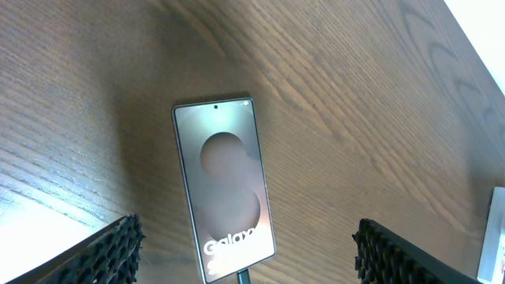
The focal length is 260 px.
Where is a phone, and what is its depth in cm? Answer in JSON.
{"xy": [216, 131], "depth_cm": 23.0}
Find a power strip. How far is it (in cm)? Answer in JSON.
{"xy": [491, 265], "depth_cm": 51.7}
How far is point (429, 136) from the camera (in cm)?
43.3
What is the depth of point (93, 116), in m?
0.193
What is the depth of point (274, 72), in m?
0.274
